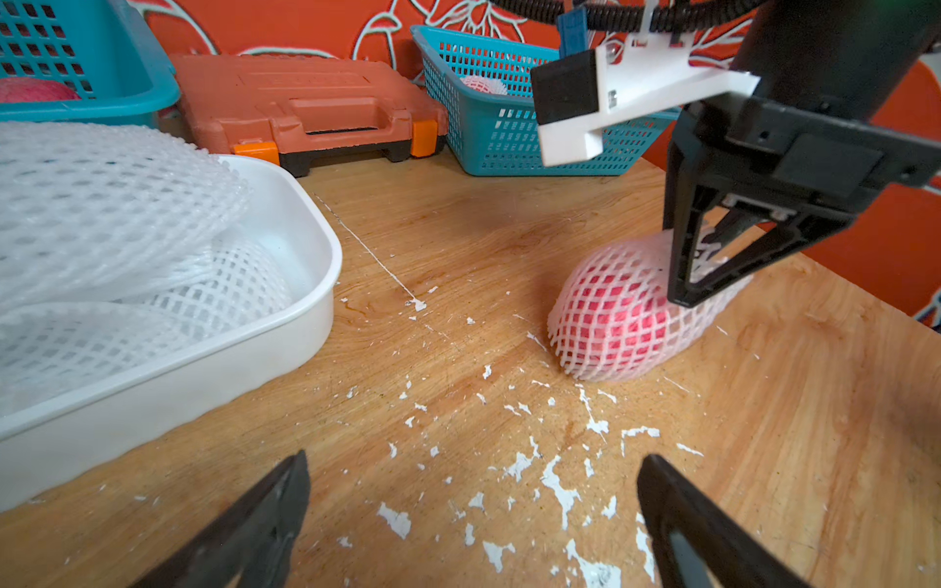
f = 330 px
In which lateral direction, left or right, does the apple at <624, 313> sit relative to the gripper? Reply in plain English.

Easy: right.

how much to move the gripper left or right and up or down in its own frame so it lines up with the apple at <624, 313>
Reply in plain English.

Move 9.3 centimetres right and 2.1 centimetres down.

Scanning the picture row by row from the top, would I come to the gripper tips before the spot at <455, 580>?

Yes.

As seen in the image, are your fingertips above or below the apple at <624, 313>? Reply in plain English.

The fingertips appear below the apple at <624, 313> in the image.

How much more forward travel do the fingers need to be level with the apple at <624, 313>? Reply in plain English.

Around 11.5 centimetres forward.

